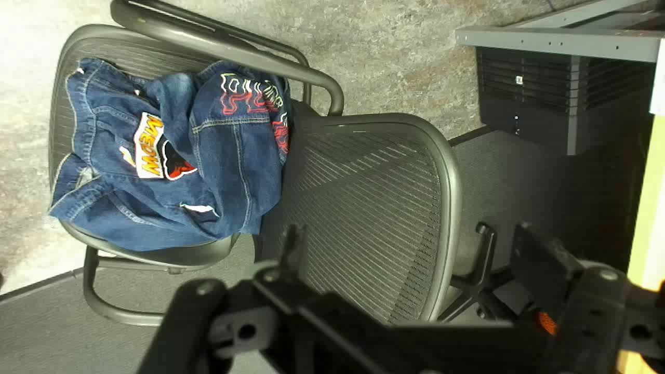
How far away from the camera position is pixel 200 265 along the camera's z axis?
0.939m

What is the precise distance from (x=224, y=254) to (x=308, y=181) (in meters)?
0.367

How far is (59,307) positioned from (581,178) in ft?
7.530

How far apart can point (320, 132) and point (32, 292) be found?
1.296 m

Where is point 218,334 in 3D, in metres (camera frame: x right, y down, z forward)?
(-0.032, 0.040, 0.105)

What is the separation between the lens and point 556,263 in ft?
0.416

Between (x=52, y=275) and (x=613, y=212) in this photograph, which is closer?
(x=52, y=275)

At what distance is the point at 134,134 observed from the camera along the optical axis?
0.726m

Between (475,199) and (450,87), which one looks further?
(475,199)

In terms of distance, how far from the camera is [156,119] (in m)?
0.738

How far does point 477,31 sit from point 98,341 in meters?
1.806

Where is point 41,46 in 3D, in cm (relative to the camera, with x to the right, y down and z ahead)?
(-82.8, -40.1, 108.2)

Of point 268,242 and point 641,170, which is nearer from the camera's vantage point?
point 268,242

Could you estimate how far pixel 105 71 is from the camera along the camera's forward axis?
71.8 centimetres

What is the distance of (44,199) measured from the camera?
4.123 feet

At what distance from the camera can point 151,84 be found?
2.406ft

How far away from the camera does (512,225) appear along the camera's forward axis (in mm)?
1851

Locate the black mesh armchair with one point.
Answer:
(364, 203)
